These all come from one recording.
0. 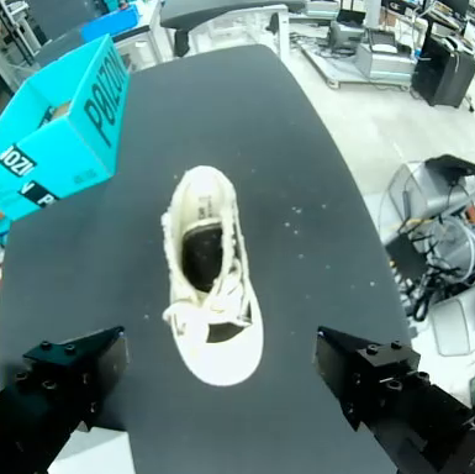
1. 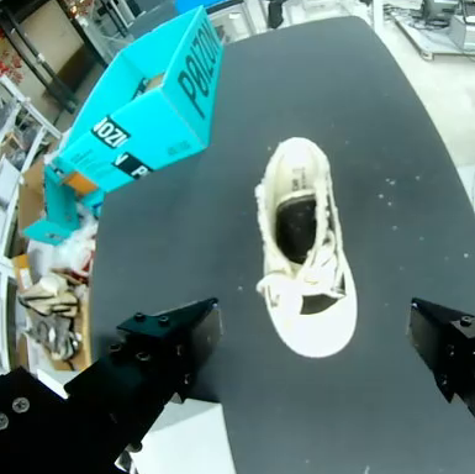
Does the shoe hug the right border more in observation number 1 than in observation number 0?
yes
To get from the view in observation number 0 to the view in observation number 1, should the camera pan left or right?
left
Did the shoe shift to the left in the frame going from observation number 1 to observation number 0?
yes
